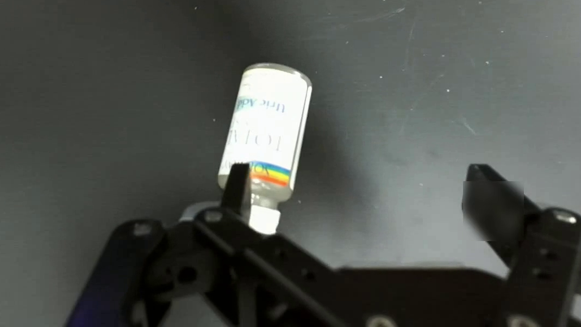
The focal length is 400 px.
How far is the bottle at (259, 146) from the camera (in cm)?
25.9
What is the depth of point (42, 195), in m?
0.272
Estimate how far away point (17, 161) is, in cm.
27.5
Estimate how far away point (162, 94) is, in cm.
29.7
